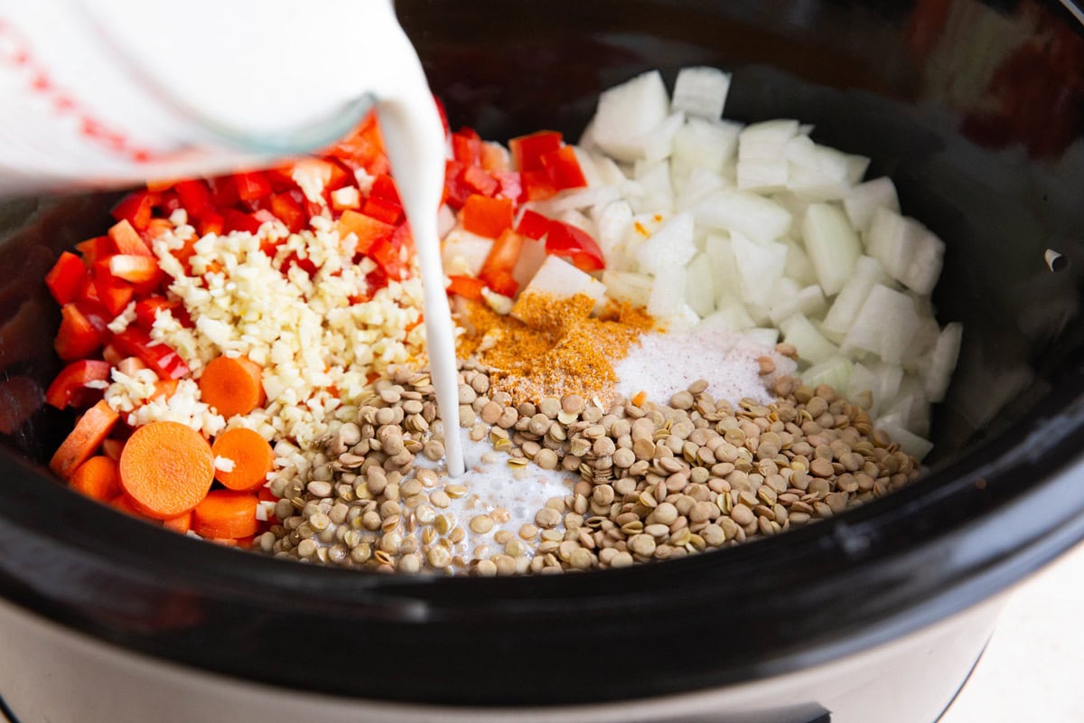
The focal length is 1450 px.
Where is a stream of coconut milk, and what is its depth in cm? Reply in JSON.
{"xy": [422, 208], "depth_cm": 39.2}
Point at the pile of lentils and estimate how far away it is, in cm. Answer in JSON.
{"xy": [612, 464], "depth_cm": 41.7}
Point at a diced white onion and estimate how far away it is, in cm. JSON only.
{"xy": [743, 215], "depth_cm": 47.9}
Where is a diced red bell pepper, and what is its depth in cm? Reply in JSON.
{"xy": [151, 352], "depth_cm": 43.7}
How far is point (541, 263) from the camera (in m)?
0.485
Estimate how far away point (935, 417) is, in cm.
44.5
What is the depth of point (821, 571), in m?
0.303
